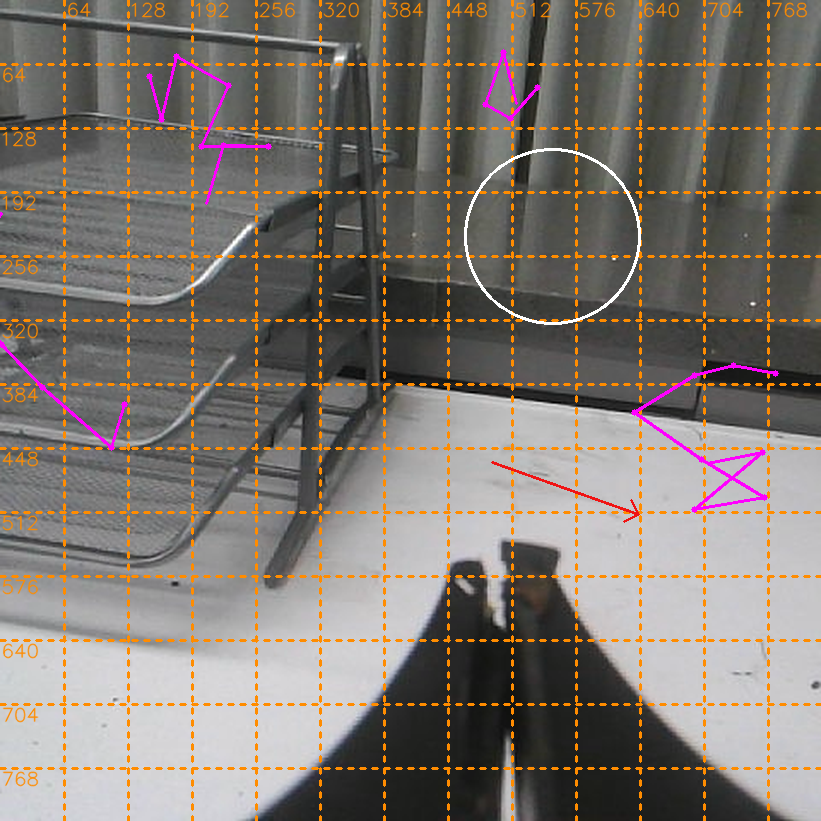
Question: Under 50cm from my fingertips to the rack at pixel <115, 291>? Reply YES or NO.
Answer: YES

